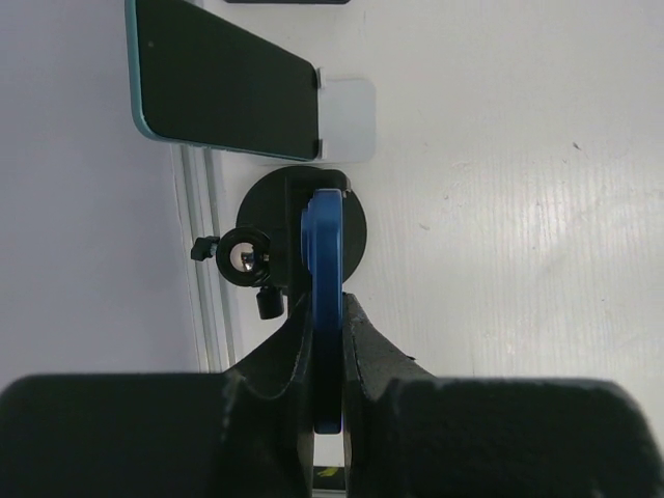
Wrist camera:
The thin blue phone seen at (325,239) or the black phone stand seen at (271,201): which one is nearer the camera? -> The thin blue phone.
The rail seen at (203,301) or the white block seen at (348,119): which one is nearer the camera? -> The white block.
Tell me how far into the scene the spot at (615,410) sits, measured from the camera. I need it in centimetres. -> ~3.2 cm.
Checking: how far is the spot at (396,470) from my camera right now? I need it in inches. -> ~1.4 in.
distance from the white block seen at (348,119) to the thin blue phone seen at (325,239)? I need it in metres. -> ~0.251 m.
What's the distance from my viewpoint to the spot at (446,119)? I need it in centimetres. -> ~32.4 cm.
